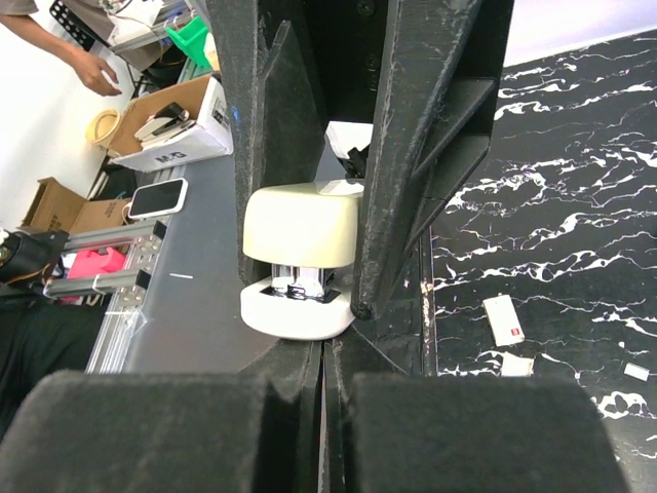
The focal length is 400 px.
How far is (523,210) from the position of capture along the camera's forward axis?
542 millimetres

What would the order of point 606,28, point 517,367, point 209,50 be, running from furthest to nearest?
point 209,50 → point 606,28 → point 517,367

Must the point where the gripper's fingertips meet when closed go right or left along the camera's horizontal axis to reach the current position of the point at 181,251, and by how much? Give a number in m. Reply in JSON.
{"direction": "left", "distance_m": 0.279}

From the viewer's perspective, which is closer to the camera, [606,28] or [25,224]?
[606,28]

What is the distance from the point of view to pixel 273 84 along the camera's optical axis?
108mm

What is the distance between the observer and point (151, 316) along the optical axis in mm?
712

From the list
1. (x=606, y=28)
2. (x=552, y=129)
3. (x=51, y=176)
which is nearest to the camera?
(x=552, y=129)

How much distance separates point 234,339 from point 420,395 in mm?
621

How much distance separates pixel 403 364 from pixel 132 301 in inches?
20.48

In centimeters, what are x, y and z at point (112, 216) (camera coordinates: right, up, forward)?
(-109.5, 17.4, 202.1)

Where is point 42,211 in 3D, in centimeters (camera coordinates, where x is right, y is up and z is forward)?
(-142.6, 19.7, 198.2)

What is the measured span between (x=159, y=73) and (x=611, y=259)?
55.23 inches

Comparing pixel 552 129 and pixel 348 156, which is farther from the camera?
pixel 552 129

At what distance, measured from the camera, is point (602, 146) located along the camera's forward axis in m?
0.54

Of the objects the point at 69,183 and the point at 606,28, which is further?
the point at 69,183

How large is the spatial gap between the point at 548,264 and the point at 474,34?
0.46 meters

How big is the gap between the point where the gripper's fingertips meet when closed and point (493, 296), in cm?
41.1

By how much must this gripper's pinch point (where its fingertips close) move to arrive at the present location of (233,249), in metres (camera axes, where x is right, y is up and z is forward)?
(-0.167, 0.022, 0.564)

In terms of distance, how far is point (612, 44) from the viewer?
0.61m

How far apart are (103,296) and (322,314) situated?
859 millimetres

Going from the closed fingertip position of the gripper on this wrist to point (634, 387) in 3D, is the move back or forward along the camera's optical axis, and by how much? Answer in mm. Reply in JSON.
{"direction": "forward", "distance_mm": 257}

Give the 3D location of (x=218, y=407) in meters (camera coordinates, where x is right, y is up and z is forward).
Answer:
(-0.009, -0.012, 0.032)

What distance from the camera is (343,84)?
0.469ft

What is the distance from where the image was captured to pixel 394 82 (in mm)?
91

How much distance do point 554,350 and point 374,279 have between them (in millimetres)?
439

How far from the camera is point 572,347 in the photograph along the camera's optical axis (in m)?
0.44

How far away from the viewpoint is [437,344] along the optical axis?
501mm
